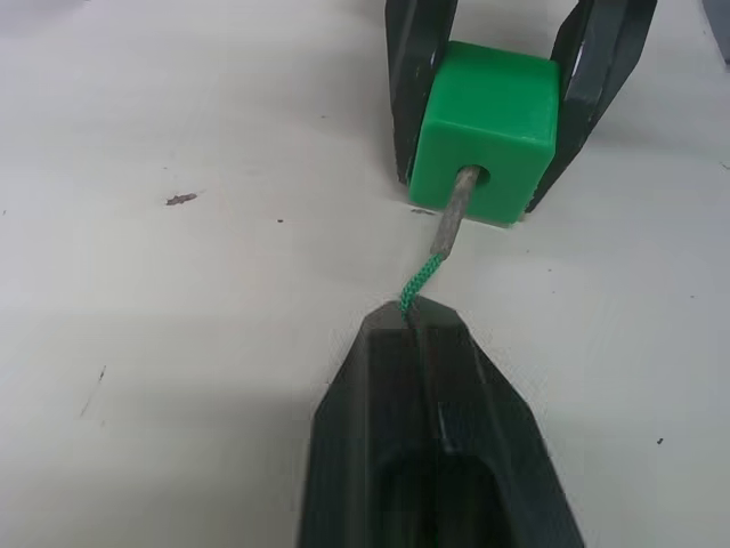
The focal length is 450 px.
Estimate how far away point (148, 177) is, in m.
0.11
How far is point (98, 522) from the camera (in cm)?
7.2
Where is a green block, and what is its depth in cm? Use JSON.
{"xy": [491, 119], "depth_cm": 8.8}
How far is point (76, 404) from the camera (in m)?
0.08
